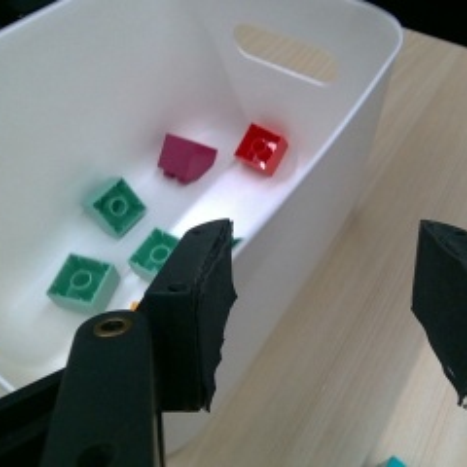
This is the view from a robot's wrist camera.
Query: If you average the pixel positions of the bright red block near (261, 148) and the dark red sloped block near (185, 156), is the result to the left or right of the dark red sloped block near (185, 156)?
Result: right
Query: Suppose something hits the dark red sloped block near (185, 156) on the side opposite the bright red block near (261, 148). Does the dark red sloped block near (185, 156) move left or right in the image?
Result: right
